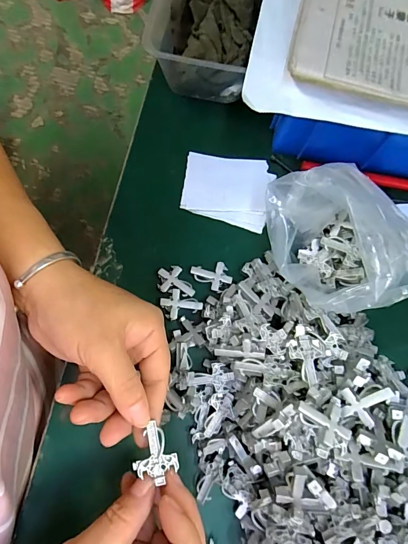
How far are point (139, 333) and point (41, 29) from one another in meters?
1.539

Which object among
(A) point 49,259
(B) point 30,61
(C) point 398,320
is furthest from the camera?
(B) point 30,61

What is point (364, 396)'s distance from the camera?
23.8 cm

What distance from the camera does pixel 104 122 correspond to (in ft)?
3.846

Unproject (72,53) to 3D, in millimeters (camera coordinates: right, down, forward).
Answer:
(-487, -792, 1262)

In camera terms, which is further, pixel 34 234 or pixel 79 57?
pixel 79 57

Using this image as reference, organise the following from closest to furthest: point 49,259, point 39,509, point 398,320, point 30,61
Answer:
point 49,259 < point 39,509 < point 398,320 < point 30,61

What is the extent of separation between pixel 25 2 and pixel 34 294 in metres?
1.692

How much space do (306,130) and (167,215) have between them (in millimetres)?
135

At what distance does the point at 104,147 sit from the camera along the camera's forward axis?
113.2cm

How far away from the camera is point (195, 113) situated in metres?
0.349

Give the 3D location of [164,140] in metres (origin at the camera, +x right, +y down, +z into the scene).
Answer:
(-0.040, -0.123, 0.336)

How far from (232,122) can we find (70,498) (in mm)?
343

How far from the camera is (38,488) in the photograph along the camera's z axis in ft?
0.818

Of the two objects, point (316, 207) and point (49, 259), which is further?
point (316, 207)

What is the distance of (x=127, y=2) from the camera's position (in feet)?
4.239

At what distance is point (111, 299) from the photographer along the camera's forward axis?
213 mm

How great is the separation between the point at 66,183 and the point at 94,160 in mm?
113

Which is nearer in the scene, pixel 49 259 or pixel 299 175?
pixel 49 259

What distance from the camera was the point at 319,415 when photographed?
22.7 centimetres

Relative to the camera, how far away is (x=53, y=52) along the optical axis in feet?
4.143

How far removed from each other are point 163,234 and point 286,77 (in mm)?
148

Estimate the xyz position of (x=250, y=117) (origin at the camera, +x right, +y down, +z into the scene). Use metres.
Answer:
(0.039, -0.143, 0.345)
